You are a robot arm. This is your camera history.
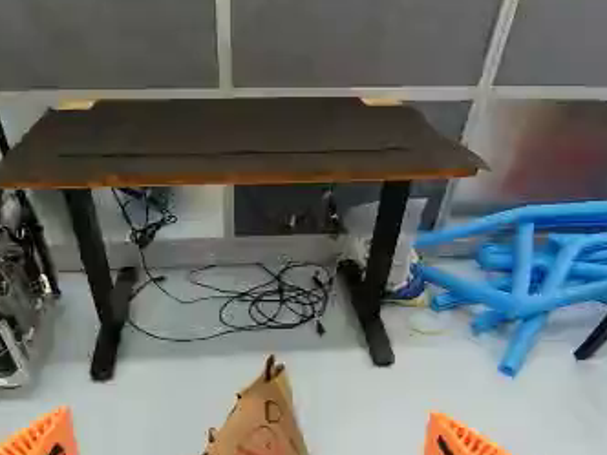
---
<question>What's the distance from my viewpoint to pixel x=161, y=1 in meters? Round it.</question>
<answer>1.4 m</answer>
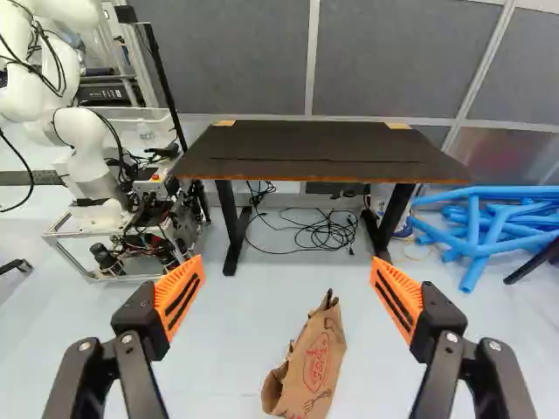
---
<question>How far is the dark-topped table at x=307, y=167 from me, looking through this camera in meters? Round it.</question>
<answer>0.8 m</answer>
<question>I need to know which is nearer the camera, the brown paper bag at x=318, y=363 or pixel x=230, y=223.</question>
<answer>the brown paper bag at x=318, y=363</answer>
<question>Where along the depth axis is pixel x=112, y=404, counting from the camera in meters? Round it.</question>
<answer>0.7 m</answer>
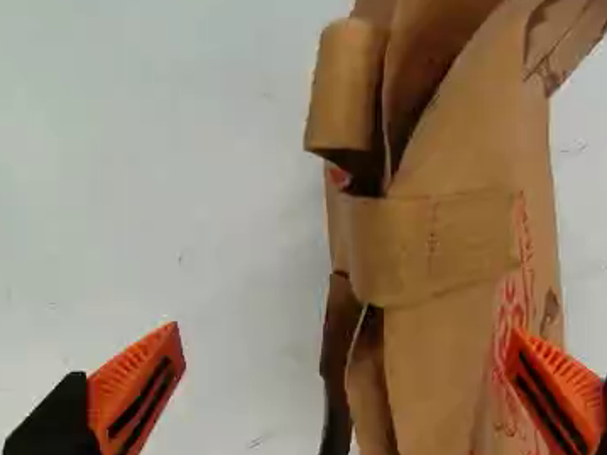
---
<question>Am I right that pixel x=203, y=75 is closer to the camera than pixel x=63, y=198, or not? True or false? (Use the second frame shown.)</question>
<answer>true</answer>
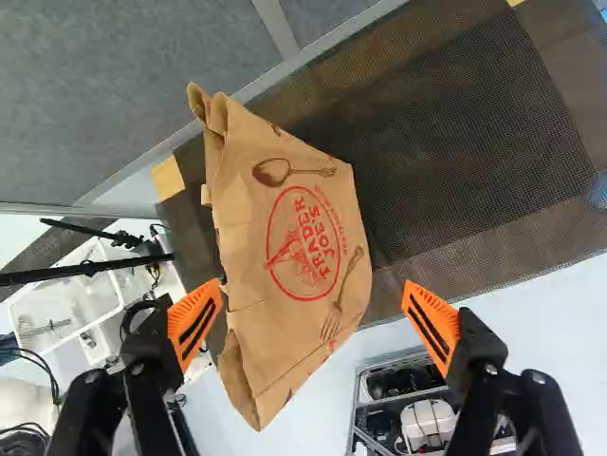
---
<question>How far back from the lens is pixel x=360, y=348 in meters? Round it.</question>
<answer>1.2 m</answer>
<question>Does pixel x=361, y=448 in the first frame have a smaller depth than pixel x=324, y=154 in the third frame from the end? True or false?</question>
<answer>false</answer>
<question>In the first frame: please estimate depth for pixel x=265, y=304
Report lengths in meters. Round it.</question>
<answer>1.6 m</answer>
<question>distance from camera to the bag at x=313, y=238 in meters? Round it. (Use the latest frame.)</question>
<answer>0.4 m</answer>
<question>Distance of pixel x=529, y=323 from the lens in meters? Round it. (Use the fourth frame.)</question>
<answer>1.0 m</answer>
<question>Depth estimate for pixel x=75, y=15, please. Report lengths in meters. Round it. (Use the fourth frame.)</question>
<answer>0.3 m</answer>
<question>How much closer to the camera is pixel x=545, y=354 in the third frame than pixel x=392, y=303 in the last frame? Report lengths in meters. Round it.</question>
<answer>0.4 m</answer>
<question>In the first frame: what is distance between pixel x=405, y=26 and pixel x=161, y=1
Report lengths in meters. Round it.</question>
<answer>0.7 m</answer>
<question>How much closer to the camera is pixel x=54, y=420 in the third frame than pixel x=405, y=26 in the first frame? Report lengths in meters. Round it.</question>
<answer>1.4 m</answer>
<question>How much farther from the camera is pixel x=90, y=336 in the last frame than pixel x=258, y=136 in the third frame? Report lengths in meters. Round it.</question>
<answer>0.4 m</answer>
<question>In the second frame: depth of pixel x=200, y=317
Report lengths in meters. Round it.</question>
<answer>1.0 m</answer>
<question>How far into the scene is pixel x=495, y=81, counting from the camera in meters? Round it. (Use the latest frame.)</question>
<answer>0.4 m</answer>
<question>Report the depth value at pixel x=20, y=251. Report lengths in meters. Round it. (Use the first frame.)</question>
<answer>1.2 m</answer>
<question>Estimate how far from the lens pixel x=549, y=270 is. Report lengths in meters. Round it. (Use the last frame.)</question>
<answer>0.4 m</answer>
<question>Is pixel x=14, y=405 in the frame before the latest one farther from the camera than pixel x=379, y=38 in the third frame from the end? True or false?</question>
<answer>false</answer>
